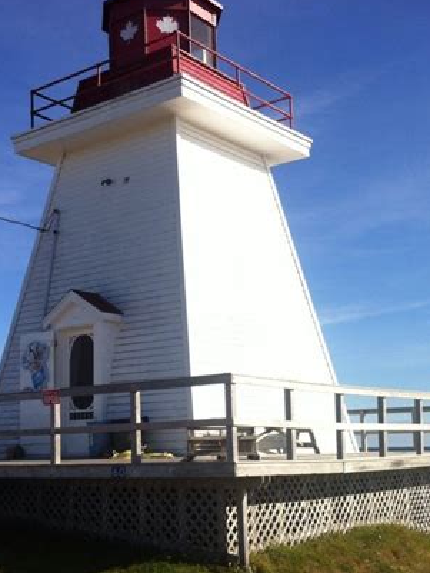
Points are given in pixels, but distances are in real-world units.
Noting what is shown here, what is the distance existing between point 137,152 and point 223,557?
8625 mm

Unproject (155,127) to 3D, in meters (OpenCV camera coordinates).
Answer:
(-1.12, -2.95, 16.85)

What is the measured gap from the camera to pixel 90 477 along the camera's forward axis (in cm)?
1176

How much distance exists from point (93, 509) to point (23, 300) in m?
6.83

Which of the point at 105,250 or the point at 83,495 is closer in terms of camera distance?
the point at 83,495

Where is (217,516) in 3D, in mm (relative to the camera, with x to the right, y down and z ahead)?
(36, 2838, 11036)

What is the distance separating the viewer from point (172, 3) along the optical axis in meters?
18.0

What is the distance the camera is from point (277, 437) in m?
15.4

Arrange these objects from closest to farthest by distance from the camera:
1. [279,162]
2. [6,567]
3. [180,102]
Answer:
1. [6,567]
2. [180,102]
3. [279,162]

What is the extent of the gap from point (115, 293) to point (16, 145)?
163 inches

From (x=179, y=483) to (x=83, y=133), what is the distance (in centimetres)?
824

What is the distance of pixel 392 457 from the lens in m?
14.4

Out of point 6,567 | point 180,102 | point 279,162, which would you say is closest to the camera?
point 6,567

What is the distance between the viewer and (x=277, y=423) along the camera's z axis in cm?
1154

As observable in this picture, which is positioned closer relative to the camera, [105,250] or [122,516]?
[122,516]

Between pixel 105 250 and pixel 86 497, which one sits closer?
pixel 86 497

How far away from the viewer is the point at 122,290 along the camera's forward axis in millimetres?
16320

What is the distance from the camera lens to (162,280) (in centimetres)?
1576

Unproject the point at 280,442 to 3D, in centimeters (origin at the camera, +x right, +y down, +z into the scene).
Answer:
(113, 267, 1543)

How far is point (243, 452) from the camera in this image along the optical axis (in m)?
12.0

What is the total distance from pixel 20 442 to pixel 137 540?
229 inches

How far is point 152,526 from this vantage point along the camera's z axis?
38.1ft

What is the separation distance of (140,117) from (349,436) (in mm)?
7489
